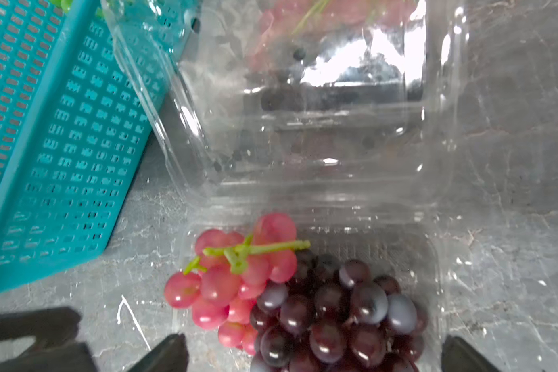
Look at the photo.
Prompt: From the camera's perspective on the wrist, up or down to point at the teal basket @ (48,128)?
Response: up

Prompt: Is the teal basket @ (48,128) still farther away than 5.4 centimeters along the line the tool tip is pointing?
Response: yes

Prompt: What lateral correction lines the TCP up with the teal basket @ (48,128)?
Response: left 18.7 centimeters

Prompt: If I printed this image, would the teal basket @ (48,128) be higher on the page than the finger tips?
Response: yes

